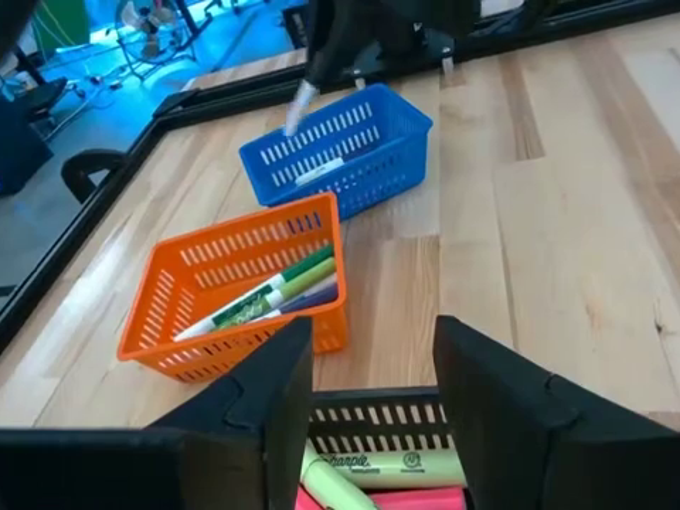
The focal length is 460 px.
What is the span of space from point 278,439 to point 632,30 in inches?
23.03

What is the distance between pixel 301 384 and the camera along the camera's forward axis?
83 mm

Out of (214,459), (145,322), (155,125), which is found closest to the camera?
(214,459)

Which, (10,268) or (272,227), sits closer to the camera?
(272,227)

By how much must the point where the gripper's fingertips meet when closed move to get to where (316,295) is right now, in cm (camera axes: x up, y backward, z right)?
(-0.9, -22.3, -2.6)

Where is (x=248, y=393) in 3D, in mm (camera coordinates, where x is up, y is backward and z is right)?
(-20, -67, -14)

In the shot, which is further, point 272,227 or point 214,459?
point 272,227

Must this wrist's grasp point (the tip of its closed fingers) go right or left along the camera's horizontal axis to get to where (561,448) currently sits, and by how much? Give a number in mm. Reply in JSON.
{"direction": "right", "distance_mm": 19}

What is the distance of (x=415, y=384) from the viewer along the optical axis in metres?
0.273

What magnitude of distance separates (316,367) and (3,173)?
3549 millimetres

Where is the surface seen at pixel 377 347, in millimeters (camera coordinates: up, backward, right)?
(-61, -300, 24)

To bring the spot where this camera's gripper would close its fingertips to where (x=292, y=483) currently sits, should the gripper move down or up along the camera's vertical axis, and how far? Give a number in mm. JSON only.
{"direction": "down", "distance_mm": 20}

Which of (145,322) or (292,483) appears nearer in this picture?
(292,483)

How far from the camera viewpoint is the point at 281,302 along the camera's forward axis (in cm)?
32.9

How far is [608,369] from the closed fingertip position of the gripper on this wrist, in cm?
19.7

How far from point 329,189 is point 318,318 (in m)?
0.132

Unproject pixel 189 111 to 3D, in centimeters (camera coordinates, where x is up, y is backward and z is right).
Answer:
(21.1, -67.1, -22.2)

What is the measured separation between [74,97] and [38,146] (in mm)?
1031

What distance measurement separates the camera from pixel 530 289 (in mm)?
296

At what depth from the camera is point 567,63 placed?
47.8 centimetres

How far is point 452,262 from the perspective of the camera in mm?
332

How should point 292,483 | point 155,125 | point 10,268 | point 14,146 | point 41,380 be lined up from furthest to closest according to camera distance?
point 14,146, point 10,268, point 155,125, point 41,380, point 292,483

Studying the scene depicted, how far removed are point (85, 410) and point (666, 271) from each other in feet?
1.330

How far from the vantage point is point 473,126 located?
445mm

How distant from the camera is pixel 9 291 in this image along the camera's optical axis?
84.15 inches

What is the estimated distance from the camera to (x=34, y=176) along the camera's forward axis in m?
3.147

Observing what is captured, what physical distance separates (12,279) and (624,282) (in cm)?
265.5
